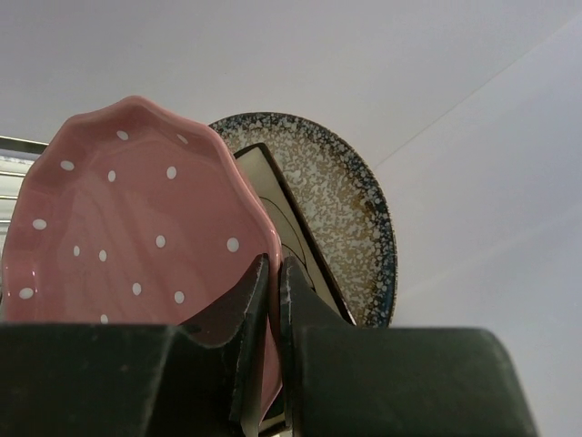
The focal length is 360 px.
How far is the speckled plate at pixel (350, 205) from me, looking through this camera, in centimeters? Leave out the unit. 28.7
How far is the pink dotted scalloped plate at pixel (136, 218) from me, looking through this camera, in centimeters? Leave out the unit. 18.6
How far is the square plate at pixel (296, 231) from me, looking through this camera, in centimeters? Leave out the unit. 27.6
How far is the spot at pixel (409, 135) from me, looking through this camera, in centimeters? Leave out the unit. 66.0
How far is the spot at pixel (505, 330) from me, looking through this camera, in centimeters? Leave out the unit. 56.1
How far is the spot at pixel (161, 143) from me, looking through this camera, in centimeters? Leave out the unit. 17.8
